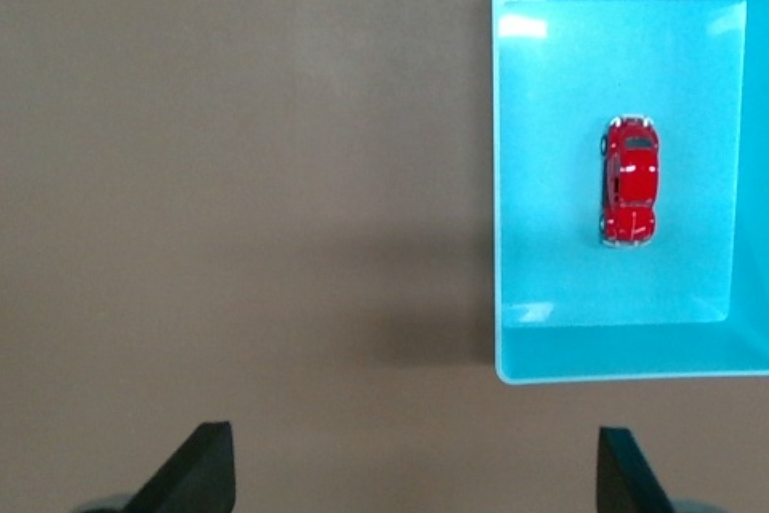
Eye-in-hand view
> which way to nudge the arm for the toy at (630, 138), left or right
right
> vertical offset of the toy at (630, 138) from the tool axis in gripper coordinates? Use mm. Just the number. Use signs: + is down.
-84
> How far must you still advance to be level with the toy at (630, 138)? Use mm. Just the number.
371
